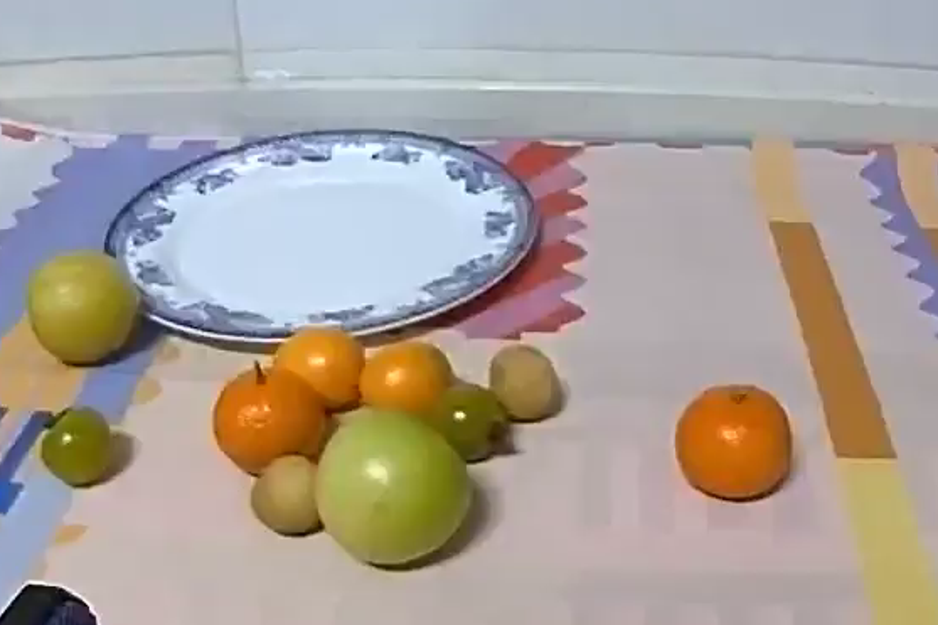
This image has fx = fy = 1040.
The distance from the camera to the yellow-green fruit at (81,309) is 0.406 m.
Depth-wise, of the blue-rimmed white plate and the big green fruit at (393,486), the nearer is the big green fruit.
The big green fruit at (393,486) is approximately 0.051 m in width.
